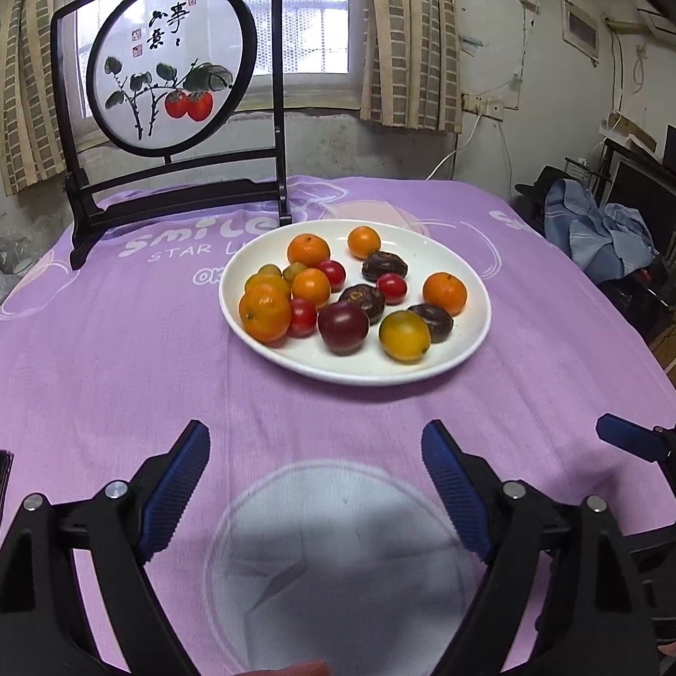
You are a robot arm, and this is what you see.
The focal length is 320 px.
which way does the white oval plate at (x=459, y=358) need to move to get to the dark purple tomato at (x=343, y=327)? left or right? -> left
Is the dark purple tomato at (x=343, y=327) narrow enough for fingers limited to a 0.02 meters opening? -> no
